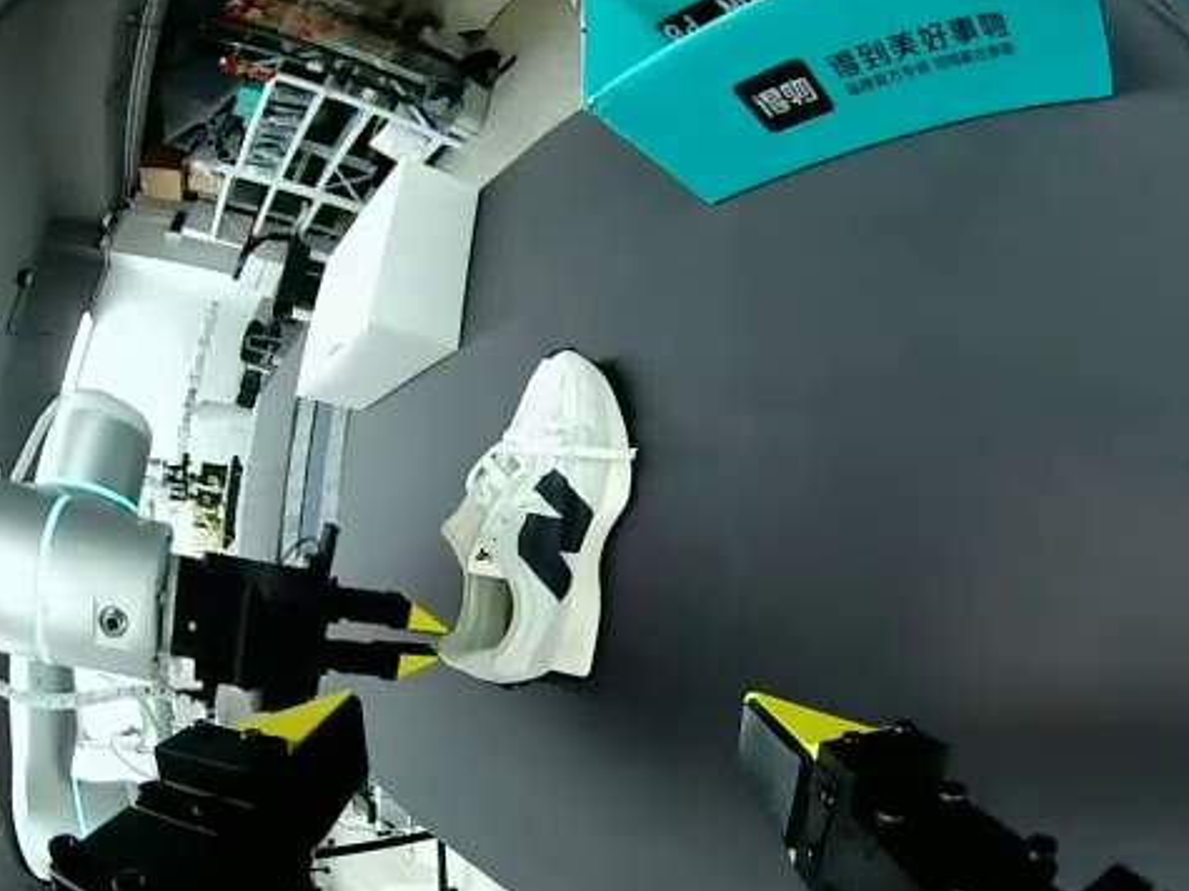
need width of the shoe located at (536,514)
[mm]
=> 118 millimeters or so.
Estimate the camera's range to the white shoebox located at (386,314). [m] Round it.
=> The camera is 0.62 meters from the white shoebox located at (386,314).
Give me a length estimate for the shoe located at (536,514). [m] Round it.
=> 0.28 meters.
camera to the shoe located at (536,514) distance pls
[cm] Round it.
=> Roughly 41 centimeters.
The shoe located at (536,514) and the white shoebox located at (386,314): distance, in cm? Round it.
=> Straight line: 39 centimeters.
